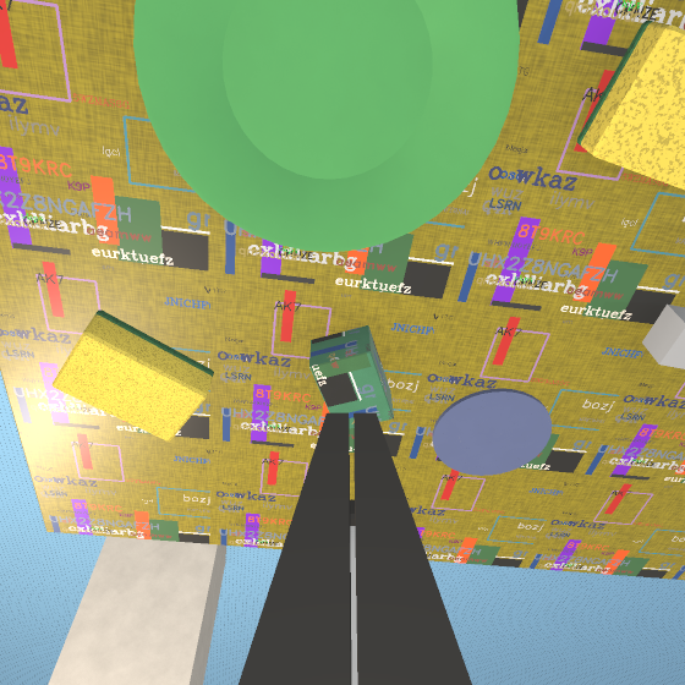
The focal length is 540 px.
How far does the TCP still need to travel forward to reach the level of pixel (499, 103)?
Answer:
26.7 centimetres.
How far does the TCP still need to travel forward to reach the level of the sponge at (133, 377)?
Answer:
24.8 centimetres.
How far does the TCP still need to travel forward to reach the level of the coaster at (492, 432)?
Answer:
27.9 centimetres.
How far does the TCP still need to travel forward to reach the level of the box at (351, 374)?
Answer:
24.6 centimetres.
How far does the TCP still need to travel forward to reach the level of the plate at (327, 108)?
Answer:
27.7 centimetres.
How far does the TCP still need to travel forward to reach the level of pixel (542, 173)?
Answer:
28.3 centimetres.
